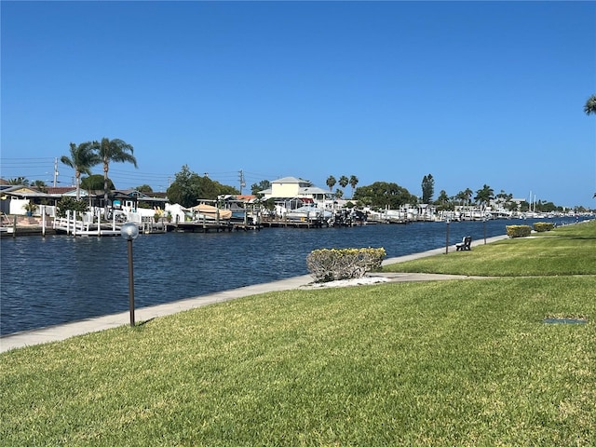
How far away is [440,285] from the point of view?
47.2 ft

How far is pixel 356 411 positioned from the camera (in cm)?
553

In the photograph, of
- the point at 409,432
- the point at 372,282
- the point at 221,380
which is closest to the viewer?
the point at 409,432

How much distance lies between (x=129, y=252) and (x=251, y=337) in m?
3.48

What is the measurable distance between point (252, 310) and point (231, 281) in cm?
1553

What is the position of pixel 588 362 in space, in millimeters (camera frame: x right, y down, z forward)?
(3400, 1632, 6750)

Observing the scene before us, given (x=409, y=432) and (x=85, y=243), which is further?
(x=85, y=243)

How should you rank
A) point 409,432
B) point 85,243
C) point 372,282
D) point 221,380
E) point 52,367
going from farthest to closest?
1. point 85,243
2. point 372,282
3. point 52,367
4. point 221,380
5. point 409,432

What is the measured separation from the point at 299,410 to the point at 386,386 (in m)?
1.08

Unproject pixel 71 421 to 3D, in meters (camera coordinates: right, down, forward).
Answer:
(-2.26, 1.98, 5.75)

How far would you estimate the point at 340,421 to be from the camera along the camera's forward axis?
17.4 feet

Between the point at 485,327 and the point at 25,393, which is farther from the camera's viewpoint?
the point at 485,327

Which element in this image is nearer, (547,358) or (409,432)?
(409,432)

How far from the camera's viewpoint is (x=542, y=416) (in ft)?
17.1

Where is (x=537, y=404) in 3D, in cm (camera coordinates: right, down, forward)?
(229, 173, 550)

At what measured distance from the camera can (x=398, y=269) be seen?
22.6 m

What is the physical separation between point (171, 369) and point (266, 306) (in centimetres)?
523

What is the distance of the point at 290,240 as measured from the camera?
2717 inches

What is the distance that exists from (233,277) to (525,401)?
24.4m

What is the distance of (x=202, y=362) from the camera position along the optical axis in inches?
304

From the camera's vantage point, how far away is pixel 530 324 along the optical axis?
29.4 ft

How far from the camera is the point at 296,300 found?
529 inches

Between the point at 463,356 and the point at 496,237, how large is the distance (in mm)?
45235
